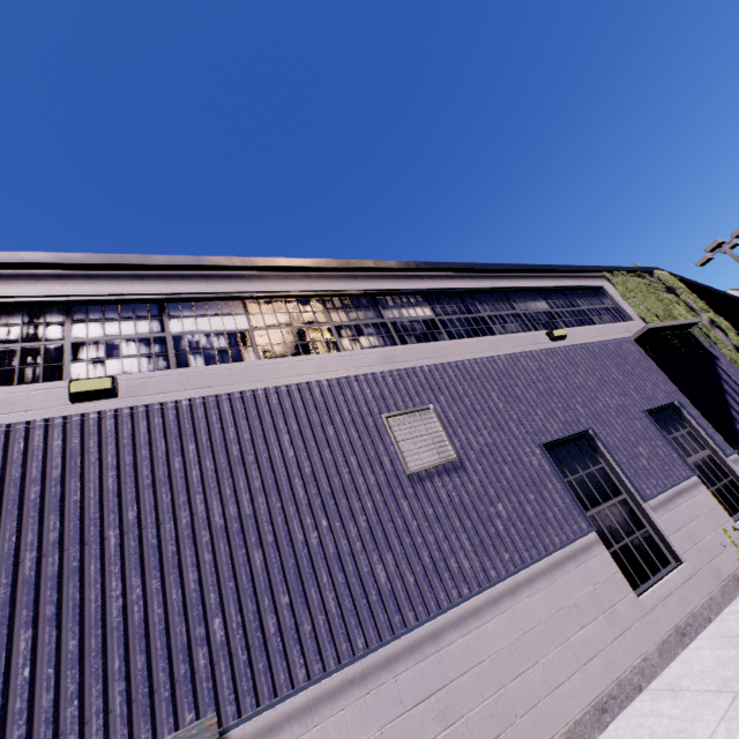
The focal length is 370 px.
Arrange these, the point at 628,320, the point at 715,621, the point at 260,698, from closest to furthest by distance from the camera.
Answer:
the point at 260,698 < the point at 715,621 < the point at 628,320

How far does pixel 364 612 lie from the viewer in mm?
4172

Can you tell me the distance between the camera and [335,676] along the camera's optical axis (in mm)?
3760

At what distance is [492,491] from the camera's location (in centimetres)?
569

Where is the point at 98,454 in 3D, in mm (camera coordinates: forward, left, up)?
(4230, 3100, -972)

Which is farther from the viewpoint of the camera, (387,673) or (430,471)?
(430,471)

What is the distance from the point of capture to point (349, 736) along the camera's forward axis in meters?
3.53

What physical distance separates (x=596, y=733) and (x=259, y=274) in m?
7.94

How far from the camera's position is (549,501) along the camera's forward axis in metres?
5.93

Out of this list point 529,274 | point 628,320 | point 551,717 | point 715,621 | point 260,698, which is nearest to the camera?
point 260,698

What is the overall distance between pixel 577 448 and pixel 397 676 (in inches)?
203

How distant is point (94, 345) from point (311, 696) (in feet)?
16.5

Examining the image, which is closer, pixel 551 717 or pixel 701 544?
pixel 551 717

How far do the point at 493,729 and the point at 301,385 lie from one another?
4641 mm

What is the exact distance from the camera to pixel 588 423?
24.2 feet

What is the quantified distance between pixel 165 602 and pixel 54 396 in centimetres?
276

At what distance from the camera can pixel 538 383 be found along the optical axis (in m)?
7.60

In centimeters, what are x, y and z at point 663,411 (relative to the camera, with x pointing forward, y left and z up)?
(877, -697, -100)

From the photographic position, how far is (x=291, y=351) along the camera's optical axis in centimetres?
619

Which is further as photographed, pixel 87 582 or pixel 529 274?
pixel 529 274

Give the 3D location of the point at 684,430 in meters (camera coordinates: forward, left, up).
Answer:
(8.60, -7.32, -1.41)

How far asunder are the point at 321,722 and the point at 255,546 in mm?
1725

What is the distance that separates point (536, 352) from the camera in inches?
324
